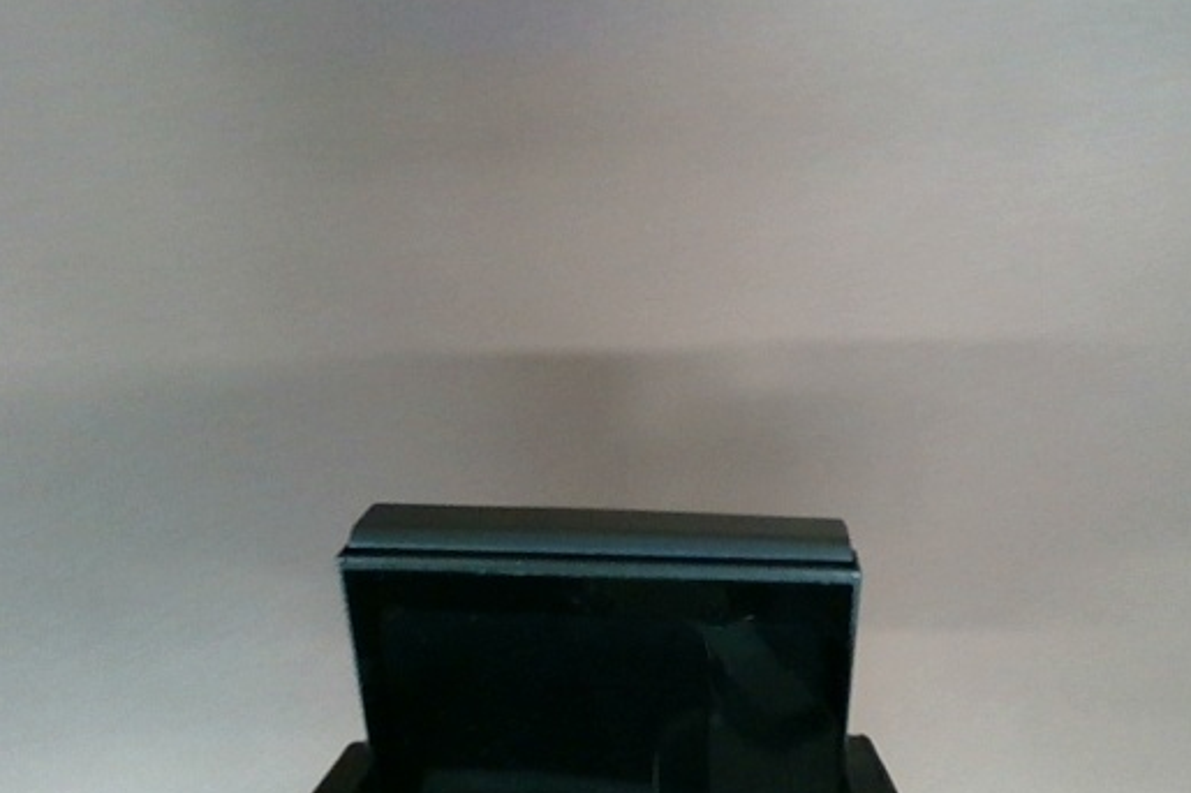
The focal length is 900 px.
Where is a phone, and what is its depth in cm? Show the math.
Pixel: (604, 692)
Opposite edges: (371, 739), (842, 757)
Span in the image = sqrt((842 - 371)^2 + (757 - 739)^2) = 471 px
Physical span ≈ 6.7 cm
Distance from the camera = focal length * physical span / span in the image = 900 * 6.7 / 471 = 12.8 cm
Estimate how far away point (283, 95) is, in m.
0.17
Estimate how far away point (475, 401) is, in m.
0.20
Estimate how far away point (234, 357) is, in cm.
19.9
